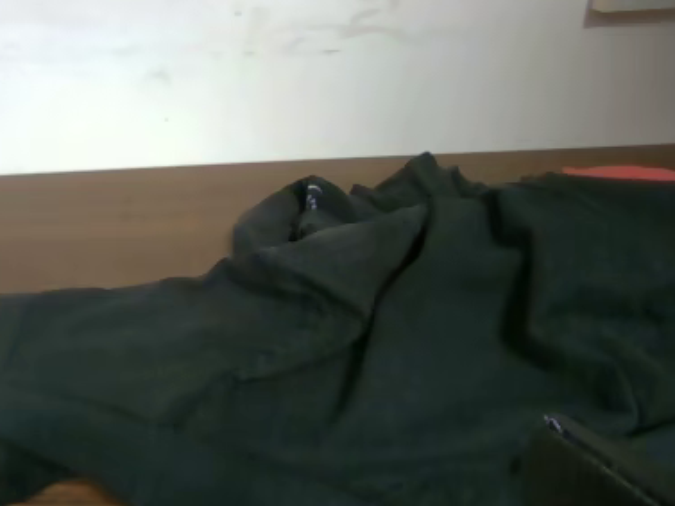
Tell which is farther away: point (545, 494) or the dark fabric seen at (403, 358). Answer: dark fabric seen at (403, 358)
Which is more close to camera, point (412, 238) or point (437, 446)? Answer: point (437, 446)
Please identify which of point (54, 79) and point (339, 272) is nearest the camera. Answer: point (339, 272)
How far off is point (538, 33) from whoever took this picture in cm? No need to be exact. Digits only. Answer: 60
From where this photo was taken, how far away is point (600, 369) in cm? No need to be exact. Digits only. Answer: 35
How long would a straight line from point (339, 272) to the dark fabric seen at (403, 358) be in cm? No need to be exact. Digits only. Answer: 7
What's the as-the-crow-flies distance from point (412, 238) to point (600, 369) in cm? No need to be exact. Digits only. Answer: 15
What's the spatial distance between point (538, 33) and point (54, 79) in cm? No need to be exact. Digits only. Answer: 48
